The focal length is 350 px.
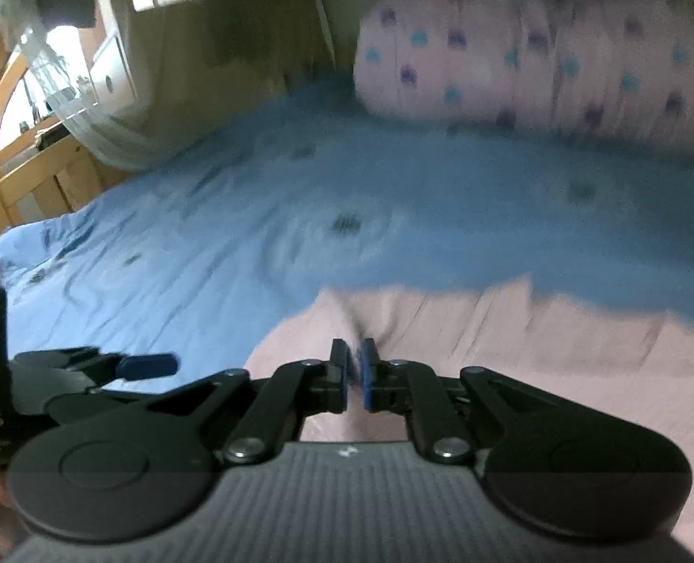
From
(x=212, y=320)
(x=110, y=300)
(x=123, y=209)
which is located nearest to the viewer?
(x=212, y=320)

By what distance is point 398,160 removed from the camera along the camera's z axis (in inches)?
25.00

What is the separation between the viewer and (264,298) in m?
0.39

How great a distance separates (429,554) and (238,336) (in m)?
0.34

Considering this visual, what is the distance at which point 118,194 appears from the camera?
2.689 ft

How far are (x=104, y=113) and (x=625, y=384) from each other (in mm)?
1191

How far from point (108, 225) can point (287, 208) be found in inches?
19.61

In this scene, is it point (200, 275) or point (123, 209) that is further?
point (123, 209)

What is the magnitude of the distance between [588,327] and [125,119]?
113.9cm

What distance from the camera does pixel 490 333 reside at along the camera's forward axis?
27.7cm

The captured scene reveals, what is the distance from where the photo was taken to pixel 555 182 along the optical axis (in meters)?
0.48

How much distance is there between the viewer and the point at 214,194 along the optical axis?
0.69 m

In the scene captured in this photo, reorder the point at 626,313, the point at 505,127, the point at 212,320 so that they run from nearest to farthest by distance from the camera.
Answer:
the point at 626,313, the point at 212,320, the point at 505,127

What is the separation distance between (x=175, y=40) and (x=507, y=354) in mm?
1189

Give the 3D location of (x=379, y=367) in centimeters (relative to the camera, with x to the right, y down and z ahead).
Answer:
(1.0, 2.6, 10.4)

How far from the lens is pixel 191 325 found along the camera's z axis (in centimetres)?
38.3

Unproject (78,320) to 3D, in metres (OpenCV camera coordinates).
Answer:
(-0.422, 0.068, 0.431)

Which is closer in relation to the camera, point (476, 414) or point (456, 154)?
point (476, 414)

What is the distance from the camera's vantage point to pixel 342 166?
65.9 cm

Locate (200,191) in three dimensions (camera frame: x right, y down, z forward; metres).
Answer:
(-0.332, -0.200, 0.726)

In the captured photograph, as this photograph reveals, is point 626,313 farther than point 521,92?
No

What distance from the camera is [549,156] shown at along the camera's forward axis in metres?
0.55

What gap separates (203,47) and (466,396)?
1.25m
